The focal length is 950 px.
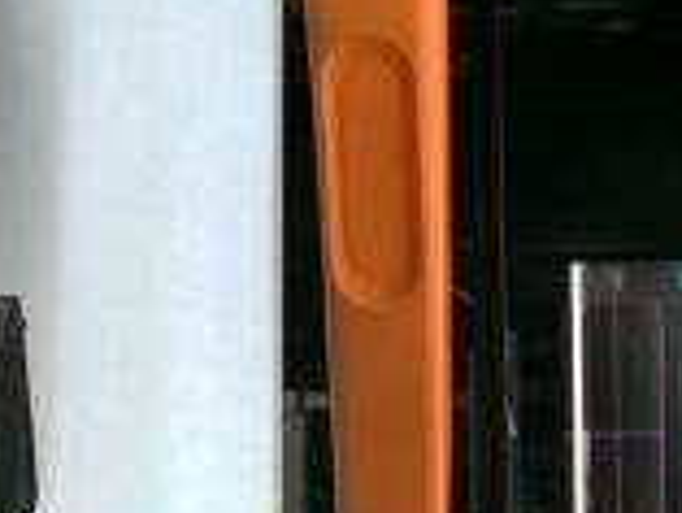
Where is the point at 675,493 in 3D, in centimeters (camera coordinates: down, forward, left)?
(40.1, 156.6, -56.7)

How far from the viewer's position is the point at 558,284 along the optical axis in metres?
1.653

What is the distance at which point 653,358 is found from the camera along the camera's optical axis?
1564 mm

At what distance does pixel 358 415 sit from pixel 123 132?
19.7 centimetres

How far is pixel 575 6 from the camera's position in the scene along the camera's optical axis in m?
1.768

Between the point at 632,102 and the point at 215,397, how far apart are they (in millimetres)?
1527

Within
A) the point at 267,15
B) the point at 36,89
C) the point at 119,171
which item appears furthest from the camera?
the point at 267,15

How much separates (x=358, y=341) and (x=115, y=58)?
19.9 cm

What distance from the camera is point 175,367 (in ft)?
1.039

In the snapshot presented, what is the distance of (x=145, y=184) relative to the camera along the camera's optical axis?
11.64 inches

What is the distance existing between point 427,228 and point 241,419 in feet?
0.986

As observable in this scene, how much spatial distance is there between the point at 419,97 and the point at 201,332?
26.1 cm

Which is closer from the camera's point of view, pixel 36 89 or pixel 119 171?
pixel 36 89

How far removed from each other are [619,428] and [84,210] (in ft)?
4.795

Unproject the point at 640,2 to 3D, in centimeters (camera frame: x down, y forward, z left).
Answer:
(-43.3, 158.0, -51.2)

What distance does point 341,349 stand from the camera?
0.333ft

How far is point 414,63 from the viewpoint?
9.0cm

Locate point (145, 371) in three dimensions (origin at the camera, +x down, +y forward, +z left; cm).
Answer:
(3.5, 29.2, 5.9)

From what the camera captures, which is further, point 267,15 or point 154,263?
point 267,15

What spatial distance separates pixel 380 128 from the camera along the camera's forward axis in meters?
0.093

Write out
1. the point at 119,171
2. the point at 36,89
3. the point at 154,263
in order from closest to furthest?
the point at 36,89, the point at 119,171, the point at 154,263

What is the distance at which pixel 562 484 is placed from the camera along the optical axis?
164.4 centimetres
